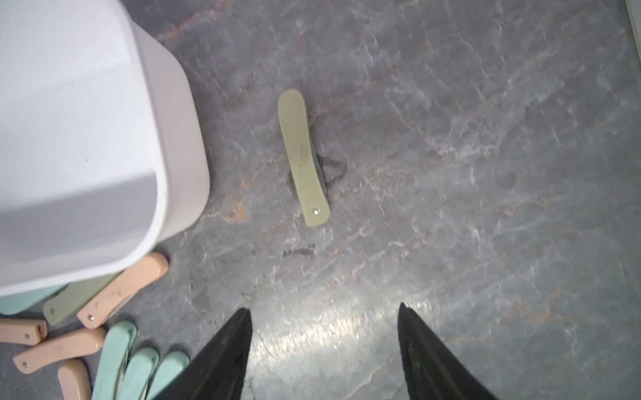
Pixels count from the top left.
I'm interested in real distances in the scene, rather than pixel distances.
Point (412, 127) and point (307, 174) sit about 3.4 in from each other.
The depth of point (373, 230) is 7.1 in.
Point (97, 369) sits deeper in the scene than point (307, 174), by 1.7 in.
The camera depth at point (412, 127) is 6.8 in.
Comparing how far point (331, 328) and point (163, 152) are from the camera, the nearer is point (163, 152).
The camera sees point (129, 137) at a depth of 7.6 in.
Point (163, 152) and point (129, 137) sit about 4.0 in from each other.
